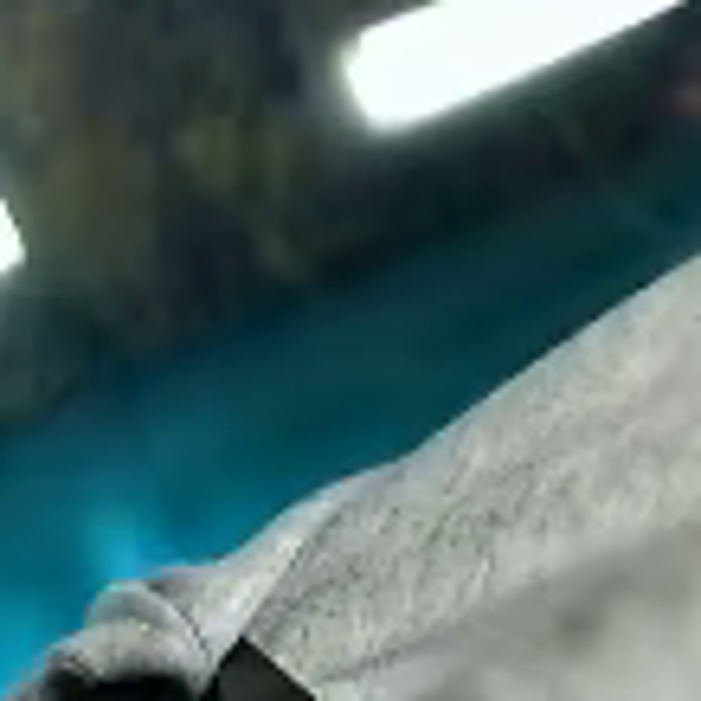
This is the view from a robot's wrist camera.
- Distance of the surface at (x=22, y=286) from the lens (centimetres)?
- 52.4 centimetres, roughly.
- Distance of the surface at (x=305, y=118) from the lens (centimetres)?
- 62.4 centimetres, roughly.
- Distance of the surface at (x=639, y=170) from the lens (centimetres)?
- 73.9 centimetres, roughly.
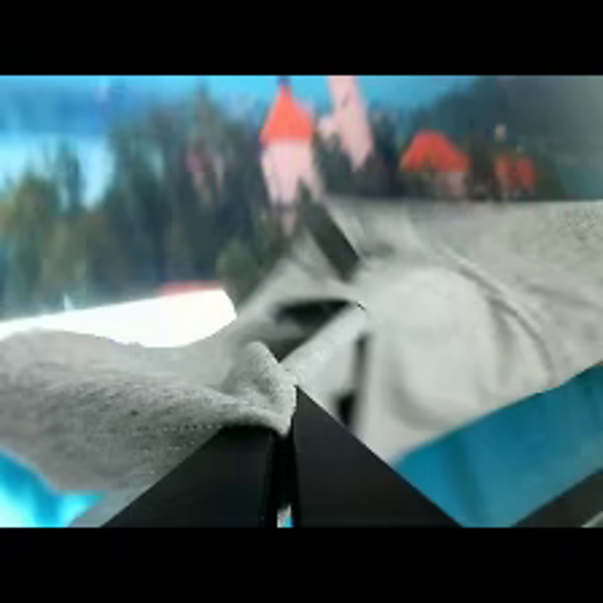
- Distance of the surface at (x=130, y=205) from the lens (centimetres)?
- 54.4 centimetres, roughly.
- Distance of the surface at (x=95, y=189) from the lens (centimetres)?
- 53.1 centimetres, roughly.
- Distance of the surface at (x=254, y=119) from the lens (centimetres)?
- 64.7 centimetres, roughly.
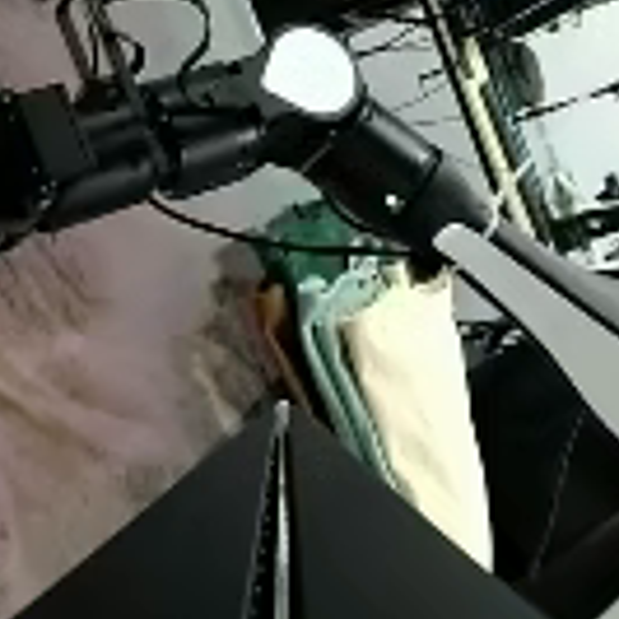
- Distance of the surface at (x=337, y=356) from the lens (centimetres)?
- 95.9 centimetres, roughly.
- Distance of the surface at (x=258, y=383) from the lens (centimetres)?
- 96.5 centimetres, roughly.
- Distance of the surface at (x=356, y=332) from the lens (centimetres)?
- 96.2 centimetres, roughly.
